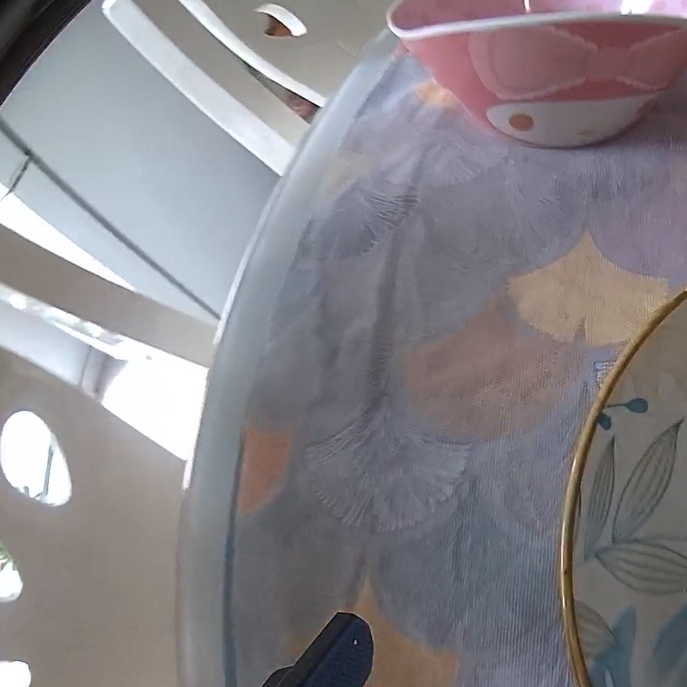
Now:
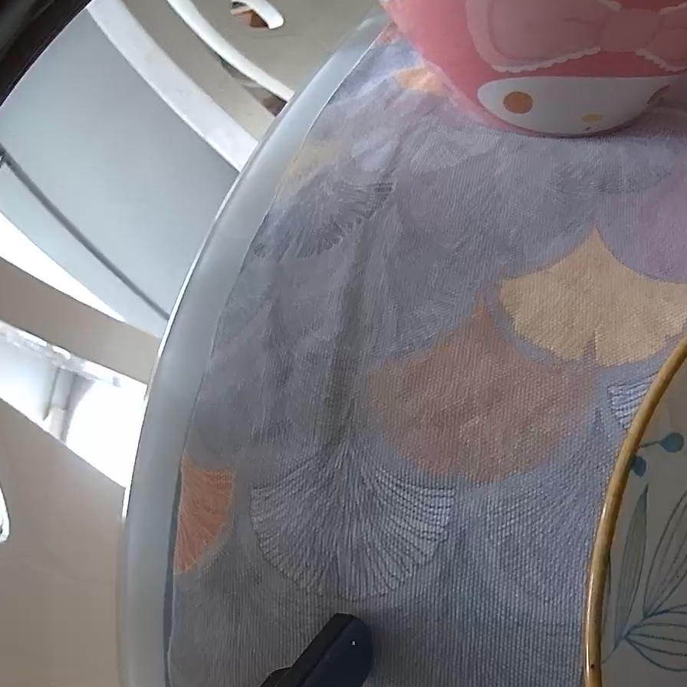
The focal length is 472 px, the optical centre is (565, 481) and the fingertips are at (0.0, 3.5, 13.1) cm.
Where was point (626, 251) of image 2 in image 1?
[613, 250]
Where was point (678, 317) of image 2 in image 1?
[654, 305]
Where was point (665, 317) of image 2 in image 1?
[644, 305]
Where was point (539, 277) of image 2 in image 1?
[540, 274]
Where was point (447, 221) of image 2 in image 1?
[464, 227]
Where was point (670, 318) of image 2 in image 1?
[648, 307]
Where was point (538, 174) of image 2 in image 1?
[540, 185]
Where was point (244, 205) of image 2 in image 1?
[288, 210]
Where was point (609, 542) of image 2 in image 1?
[579, 478]
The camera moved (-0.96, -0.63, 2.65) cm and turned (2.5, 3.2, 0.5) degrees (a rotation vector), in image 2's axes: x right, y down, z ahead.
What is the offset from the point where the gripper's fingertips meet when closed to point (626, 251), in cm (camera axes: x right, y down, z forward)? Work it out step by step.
In image 1: (613, 250)
Lens distortion: large, but it has little effect on this depth
With the camera's turn undone = (613, 250) rotated by (-2.5, -3.2, -0.5) degrees = (584, 276)
Shift in x = 584 - 626 = -42 px
Pixels from centre = 584 - 565 = 19 px
Depth = (focal length · move right - pixels from centre · move ahead) / shift = (472 · (-0.96) - 19 · 2.65) / (-42) = (-453.12 - 50.35) / (-42) = -503.47 / (-42) = 12.0 cm
Right of the camera ≈ 1.7 cm
Down from the camera ≈ -6.5 cm
From the fingertips = (right, down, depth) - fingertips = (1.7, -6.5, 12.0) - (0.0, 3.5, 13.1) = (1.7, -10.0, -1.1) cm
If I closed now, would that point be between the fingertips? no
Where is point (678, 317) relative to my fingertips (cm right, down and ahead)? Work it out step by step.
In image 1: (654, 305)
Lens distortion: small
With the camera's turn undone = (654, 305) rotated by (-2.5, -3.2, -0.5) degrees = (624, 329)
Shift in x = 624 - 678 = -54 px
Pixels from centre = 624 - 565 = 59 px
Depth = (focal length · move right - pixels from centre · move ahead) / shift = (472 · (-0.96) - 59 · 2.65) / (-54) = (-453.12 - 156.35) / (-54) = -609.47 / (-54) = 11.3 cm
Right of the camera ≈ 2.9 cm
Down from the camera ≈ -4.2 cm
From the fingertips = (right, down, depth) - fingertips = (2.9, -4.2, 11.3) - (0.0, 3.5, 13.1) = (2.9, -7.7, -1.8) cm
If I closed now, would that point be between the fingertips? no
